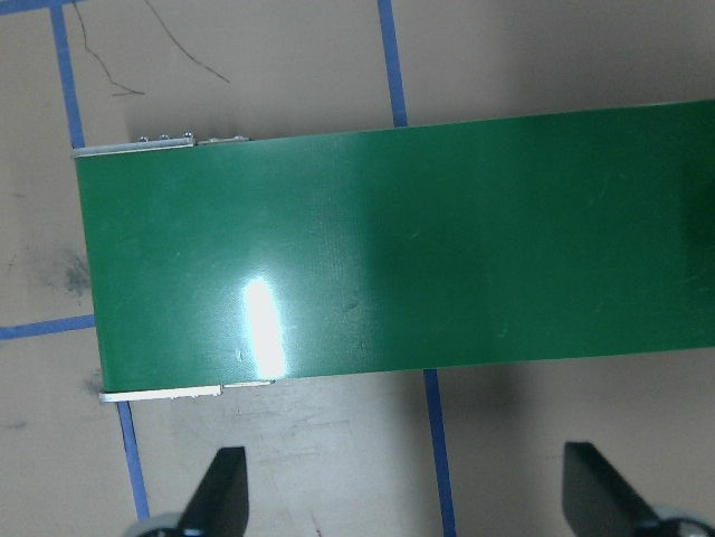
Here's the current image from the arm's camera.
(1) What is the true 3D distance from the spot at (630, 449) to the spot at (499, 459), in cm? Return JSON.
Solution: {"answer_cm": 10.0}
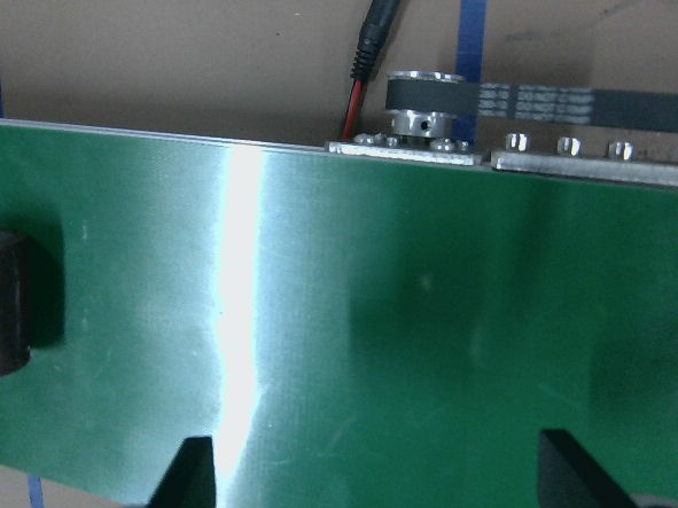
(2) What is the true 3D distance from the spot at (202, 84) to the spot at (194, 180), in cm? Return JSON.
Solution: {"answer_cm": 8.4}
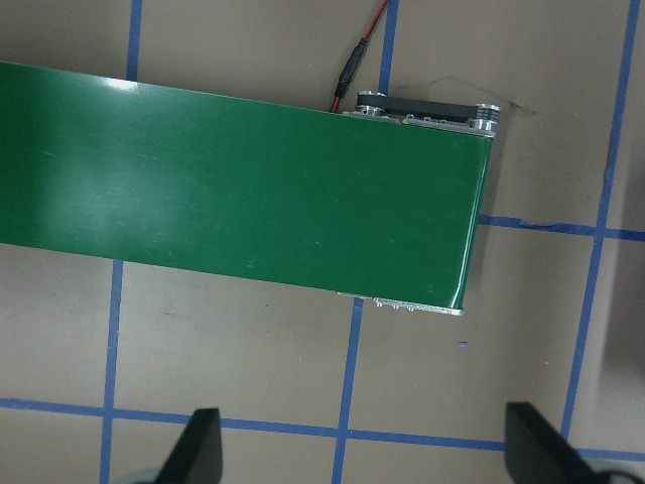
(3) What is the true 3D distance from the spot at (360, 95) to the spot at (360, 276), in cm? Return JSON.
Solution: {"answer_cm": 16.3}
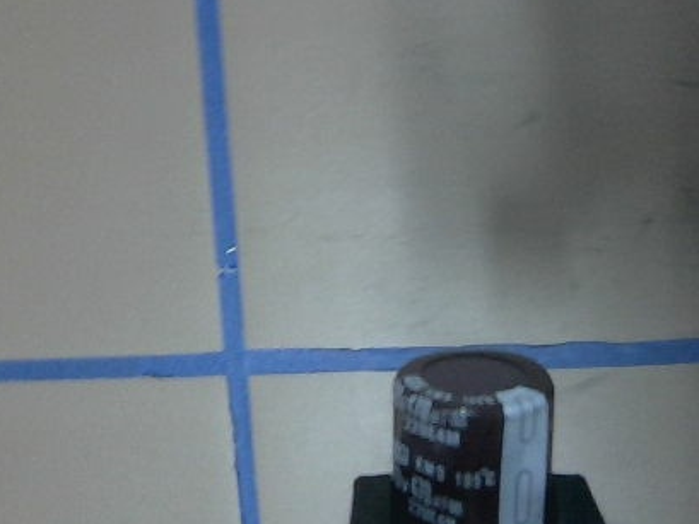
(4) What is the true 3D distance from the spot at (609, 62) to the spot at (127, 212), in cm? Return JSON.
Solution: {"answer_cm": 20.0}
